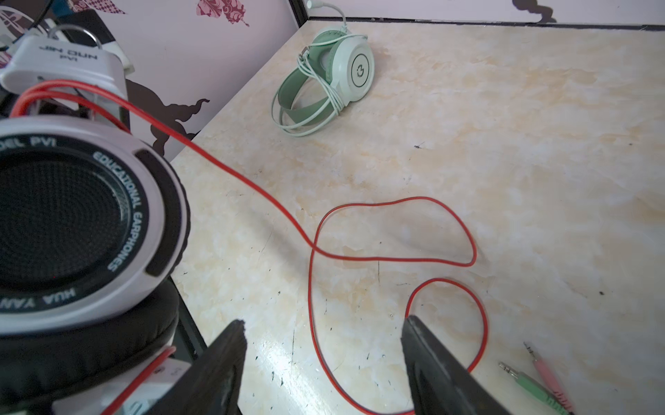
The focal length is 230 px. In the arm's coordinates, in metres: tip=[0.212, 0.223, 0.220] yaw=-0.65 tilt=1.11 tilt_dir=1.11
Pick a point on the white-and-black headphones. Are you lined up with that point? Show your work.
White-and-black headphones: pixel (77, 219)
Spot straight below the gripper: (386, 355)
Gap right in the image ≈ -0.089 m
Gap up in the image ≈ 0.036 m
Image right, in the arm's axes = (cos(yaw), sin(yaw)) = (cos(-0.65), sin(-0.65)) = (0.796, -0.605)
Image up, in the arm's axes = (-sin(yaw), cos(yaw)) = (0.605, 0.796)
Move = gap right × image right + gap up × image up = -0.089 × (0.796, -0.605) + 0.036 × (0.605, 0.796) = (-0.049, 0.083) m
Goal = tip + move = (0.212, 0.223) + (-0.049, 0.083) = (0.163, 0.306) m
Distance to move = √((-0.049)² + 0.083²) = 0.096 m
Lined up (within 0.02 m)? 0.096 ≥ 0.02, so no
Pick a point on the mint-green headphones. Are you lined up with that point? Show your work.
Mint-green headphones: pixel (347, 70)
Spot straight below the gripper: (386, 355)
Gap right in the image ≈ 0.008 m (as if seen from straight overhead; perspective puts the point's pixel left of the landing spot)
Gap up in the image ≈ 0.386 m
Image right, in the arm's axes = (cos(yaw), sin(yaw)) = (cos(-0.65), sin(-0.65)) = (0.796, -0.605)
Image up, in the arm's axes = (-sin(yaw), cos(yaw)) = (0.605, 0.796)
Move = gap right × image right + gap up × image up = 0.008 × (0.796, -0.605) + 0.386 × (0.605, 0.796) = (0.240, 0.302) m
Goal = tip + move = (0.212, 0.223) + (0.240, 0.302) = (0.452, 0.525) m
Distance to move = √(0.240² + 0.302²) = 0.386 m
Lined up (within 0.02 m)? 0.386 ≥ 0.02, so no
